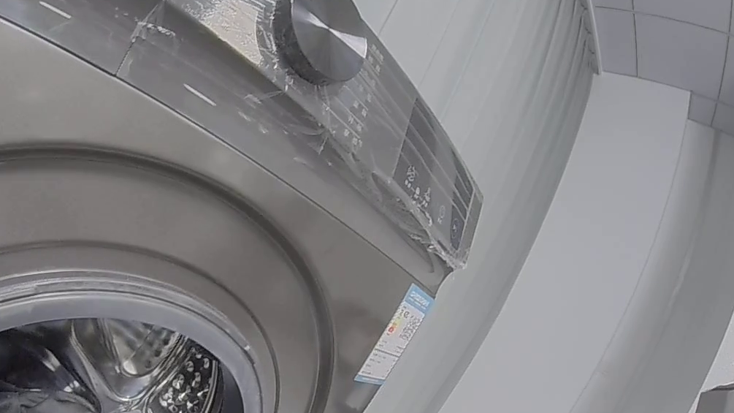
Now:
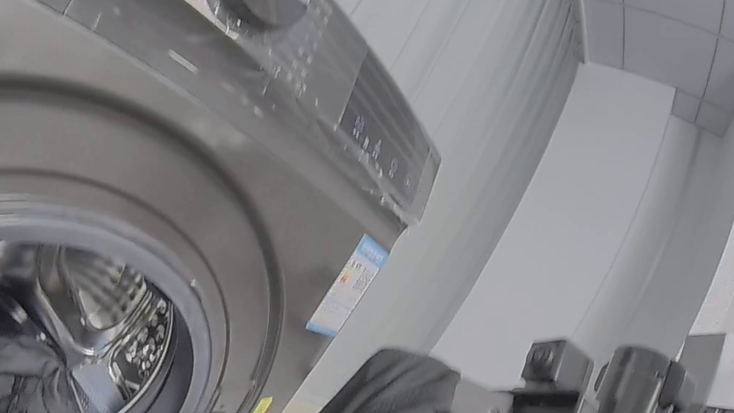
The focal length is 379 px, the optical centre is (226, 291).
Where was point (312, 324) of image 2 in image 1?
[360, 375]
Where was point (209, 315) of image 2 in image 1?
[261, 377]
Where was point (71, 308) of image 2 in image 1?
[105, 354]
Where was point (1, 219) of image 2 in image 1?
[52, 296]
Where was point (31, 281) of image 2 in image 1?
[66, 331]
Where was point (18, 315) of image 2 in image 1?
[51, 363]
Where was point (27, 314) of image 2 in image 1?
[60, 362]
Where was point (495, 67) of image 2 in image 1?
[514, 88]
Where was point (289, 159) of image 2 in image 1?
[344, 216]
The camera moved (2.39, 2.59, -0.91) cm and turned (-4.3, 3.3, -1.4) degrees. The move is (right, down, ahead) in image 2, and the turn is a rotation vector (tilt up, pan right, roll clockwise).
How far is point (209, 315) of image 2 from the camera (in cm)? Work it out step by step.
Same point in image 1: (261, 377)
Lens distortion: small
With the camera's turn undone = (261, 377) rotated by (4.3, -3.3, 1.4) degrees = (237, 348)
Shift in y = 348 − 315 = 33 px
Pixels from centre = 348 − 291 = 57 px
Depth = (focal length × move down − pixels from centre × move ahead) ÷ shift = (379 × 2.59 − 57 × (-0.91)) ÷ 33 = (981.61 − (-51.87)) ÷ 33 = 1033.48 ÷ 33 = 31.3 cm
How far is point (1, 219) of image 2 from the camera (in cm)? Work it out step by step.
Same point in image 1: (52, 296)
Lens distortion: too large to triangulate
Estimated depth ≈ 19.1 cm
